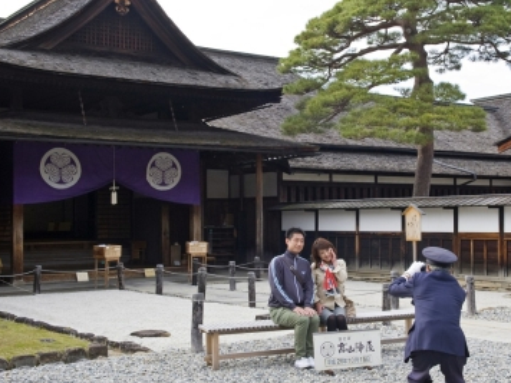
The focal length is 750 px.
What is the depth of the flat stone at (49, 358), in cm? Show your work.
Opposite edges: (37, 358), (62, 356)
Physical size ≈ 29.8 cm
Size in pixels = sqrt((62 - 37)^2 + (358 - 356)^2) = 25 px
Depth = focal length * physical size / size in pixels = 750 * 29.8 / 25 = 894.0 cm
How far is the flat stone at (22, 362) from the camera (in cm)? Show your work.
Opposite edges: (9, 362), (37, 359)
Physical size ≈ 33.3 cm
Size in pixels = sqrt((37 - 9)^2 + (362 - 359)^2) = 28 px
Depth = focal length * physical size / size in pixels = 750 * 33.3 / 28 = 892.0 cm
